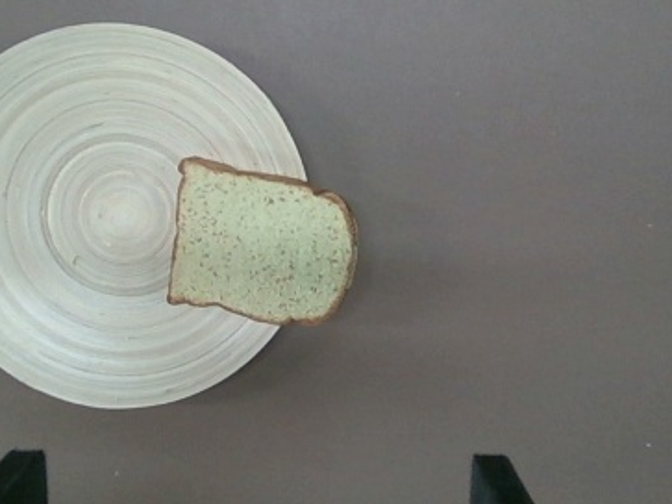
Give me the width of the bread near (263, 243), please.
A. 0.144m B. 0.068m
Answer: A. 0.144m
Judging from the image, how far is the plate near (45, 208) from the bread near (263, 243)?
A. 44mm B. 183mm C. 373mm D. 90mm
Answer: B. 183mm
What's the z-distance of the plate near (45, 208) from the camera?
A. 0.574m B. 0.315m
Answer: A. 0.574m
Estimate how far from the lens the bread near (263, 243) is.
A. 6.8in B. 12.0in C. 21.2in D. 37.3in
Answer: C. 21.2in
